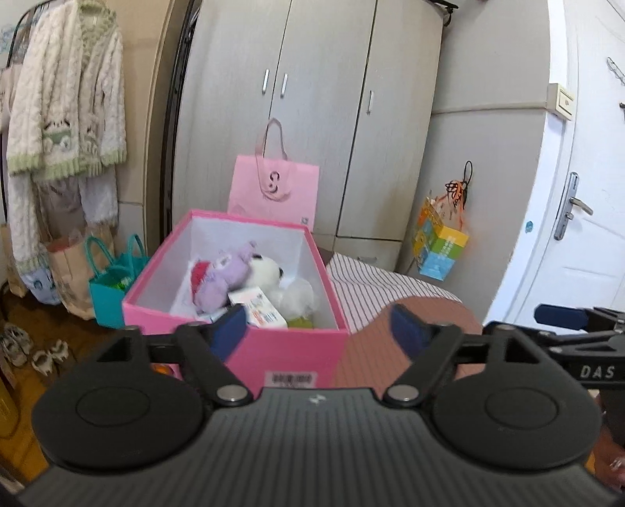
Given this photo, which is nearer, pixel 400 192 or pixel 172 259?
pixel 172 259

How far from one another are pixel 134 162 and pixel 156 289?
1.059 meters

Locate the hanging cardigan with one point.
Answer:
[66,117]

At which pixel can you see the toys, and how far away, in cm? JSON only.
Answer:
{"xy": [234, 275], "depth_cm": 36.0}

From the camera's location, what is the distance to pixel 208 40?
0.860 m

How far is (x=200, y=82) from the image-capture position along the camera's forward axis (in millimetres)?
923

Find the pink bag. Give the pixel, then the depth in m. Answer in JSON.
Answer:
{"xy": [274, 191], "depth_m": 1.033}

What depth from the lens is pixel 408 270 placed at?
135.1 centimetres

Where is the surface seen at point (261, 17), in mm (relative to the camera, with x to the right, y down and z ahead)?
(-205, -863, 865)

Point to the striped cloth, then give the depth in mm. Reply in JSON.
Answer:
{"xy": [375, 289], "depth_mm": 566}

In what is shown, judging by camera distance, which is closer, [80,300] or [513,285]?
[513,285]

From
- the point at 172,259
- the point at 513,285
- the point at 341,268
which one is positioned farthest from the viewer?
the point at 513,285

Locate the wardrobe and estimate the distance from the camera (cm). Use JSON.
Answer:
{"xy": [313, 98], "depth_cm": 104.0}

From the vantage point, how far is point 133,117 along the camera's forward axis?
98.6 cm

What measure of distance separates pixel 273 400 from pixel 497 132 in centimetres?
103.3

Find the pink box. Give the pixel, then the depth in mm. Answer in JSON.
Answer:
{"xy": [285, 355], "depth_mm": 243}

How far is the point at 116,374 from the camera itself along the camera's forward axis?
0.190 ft

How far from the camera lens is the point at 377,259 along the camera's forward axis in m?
1.386

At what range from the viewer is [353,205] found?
4.091 ft

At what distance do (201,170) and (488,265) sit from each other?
1.077m

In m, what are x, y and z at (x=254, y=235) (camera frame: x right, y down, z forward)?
(-0.103, -0.010, 0.492)

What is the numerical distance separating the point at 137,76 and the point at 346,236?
3.893 feet

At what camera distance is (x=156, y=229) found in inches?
50.09
